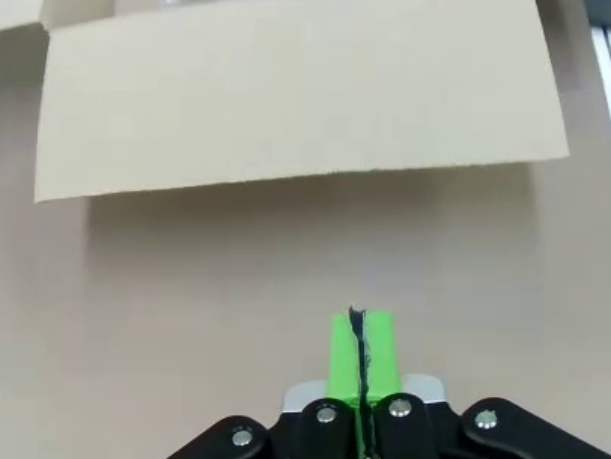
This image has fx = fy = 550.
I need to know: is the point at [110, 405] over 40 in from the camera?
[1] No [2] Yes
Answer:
[1]
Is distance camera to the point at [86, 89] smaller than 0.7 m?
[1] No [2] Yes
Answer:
[2]
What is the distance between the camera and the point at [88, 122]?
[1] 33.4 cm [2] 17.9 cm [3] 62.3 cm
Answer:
[1]
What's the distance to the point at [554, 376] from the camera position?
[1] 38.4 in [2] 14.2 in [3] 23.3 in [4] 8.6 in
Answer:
[2]
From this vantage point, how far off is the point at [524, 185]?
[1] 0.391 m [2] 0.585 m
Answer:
[1]
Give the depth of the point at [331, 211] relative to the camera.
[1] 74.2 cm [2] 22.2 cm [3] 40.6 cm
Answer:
[3]
